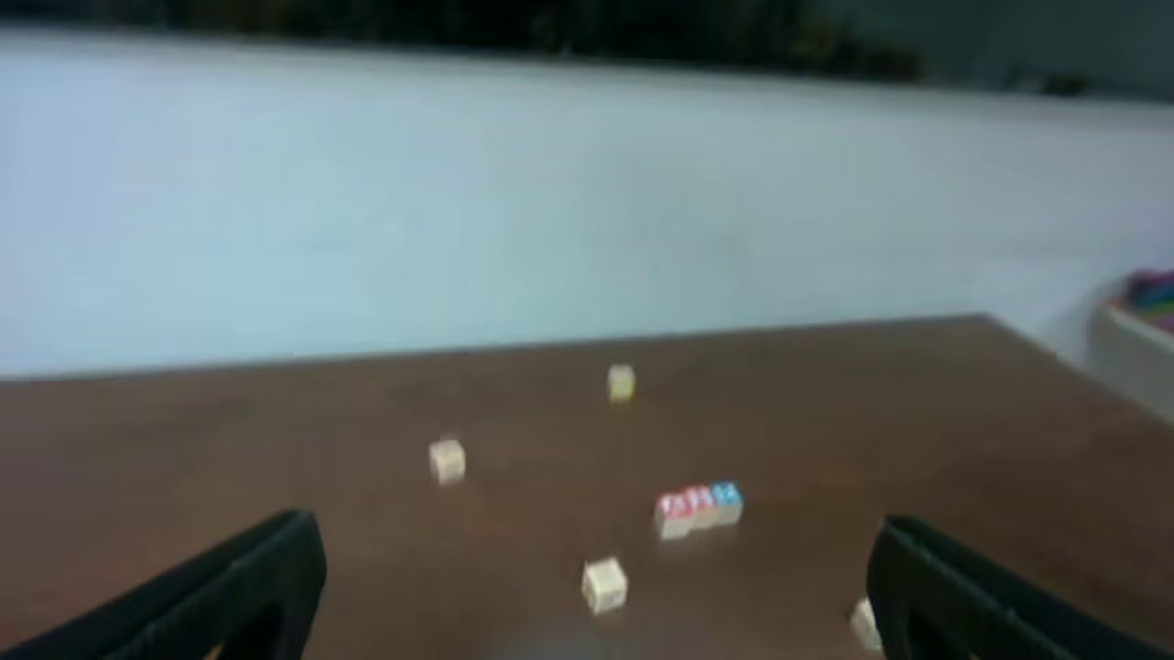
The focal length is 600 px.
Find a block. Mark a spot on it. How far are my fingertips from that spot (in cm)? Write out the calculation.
Where the fingertips would meet: at (585, 541), depth: about 9.5 cm
Block: at (606, 580), depth: about 52.5 cm
Ahead = object depth - fingertip depth = 52.5 - 9.5 = 43.0 cm
Right of the fingertips: about 1.4 cm
Down from the fingertips: about 18.7 cm
Straight-line distance = sqrt(ahead^2 + right^2 + down^2) = sqrt(43.0^2 + 1.4^2 + 18.7^2) = 46.9 cm
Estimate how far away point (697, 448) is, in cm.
72.8
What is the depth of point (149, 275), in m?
0.744
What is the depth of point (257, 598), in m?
0.080
